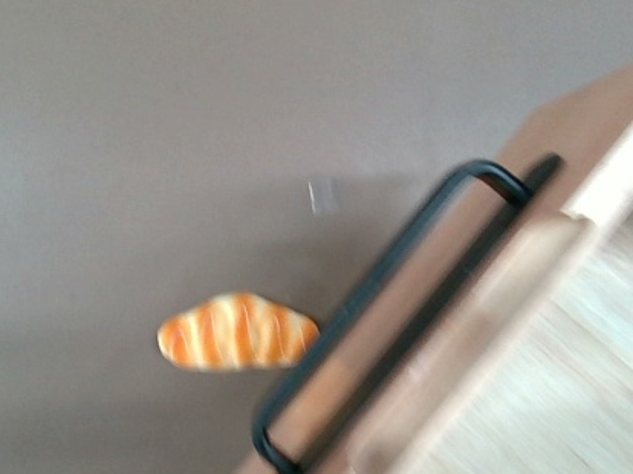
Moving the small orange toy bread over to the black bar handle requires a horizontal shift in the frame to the right.
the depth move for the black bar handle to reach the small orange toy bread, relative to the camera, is farther
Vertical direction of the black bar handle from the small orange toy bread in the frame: up
